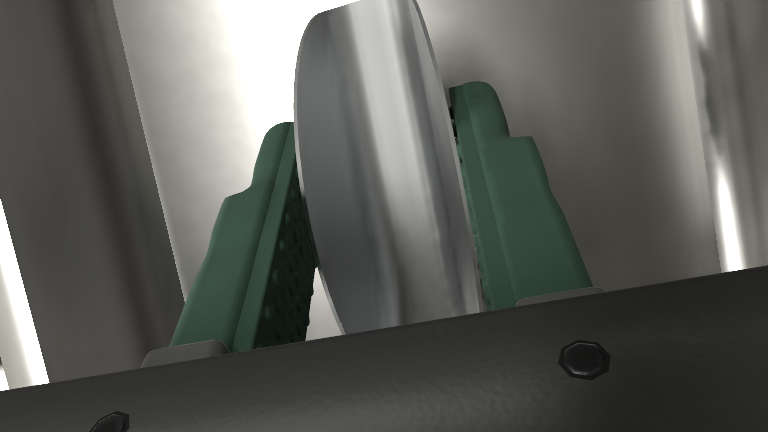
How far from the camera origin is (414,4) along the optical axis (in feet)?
0.475

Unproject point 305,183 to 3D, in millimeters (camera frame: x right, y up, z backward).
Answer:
(-17, 7, -130)

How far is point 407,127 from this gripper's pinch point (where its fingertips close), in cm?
1.9

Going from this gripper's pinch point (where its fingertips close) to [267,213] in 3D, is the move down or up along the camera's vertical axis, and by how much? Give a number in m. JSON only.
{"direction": "down", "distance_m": 0.019}

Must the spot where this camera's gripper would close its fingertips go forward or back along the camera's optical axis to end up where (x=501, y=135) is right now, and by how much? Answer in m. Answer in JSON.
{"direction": "back", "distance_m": 0.032}

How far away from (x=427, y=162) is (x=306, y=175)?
47 mm

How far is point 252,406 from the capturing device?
0.209 ft

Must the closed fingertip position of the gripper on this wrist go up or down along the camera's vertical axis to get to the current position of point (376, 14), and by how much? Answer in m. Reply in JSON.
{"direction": "up", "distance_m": 0.035}

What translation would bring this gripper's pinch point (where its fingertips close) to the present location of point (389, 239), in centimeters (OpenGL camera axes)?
(0.1, -2.6, -2.1)

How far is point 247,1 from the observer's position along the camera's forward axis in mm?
227

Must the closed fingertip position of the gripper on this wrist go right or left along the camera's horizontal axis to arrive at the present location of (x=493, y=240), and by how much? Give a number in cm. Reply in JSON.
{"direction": "right", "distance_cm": 1.7}

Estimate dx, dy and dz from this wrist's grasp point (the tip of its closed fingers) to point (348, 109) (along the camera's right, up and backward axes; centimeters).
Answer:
(-1.0, 1.0, -1.6)

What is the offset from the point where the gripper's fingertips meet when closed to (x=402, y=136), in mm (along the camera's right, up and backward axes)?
(5, 3, -17)

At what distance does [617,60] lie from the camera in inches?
8.45

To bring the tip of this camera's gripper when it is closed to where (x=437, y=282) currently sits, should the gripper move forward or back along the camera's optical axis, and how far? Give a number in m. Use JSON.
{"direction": "forward", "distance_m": 0.021}

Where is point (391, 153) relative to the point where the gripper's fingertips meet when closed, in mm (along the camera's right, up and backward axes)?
(2, -2, -18)

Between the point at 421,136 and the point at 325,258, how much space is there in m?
0.051

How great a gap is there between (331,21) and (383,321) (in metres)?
0.084

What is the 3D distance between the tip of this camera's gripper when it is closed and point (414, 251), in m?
0.037

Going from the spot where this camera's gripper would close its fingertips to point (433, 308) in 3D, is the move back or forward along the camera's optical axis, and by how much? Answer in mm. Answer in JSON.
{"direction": "forward", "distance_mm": 23}
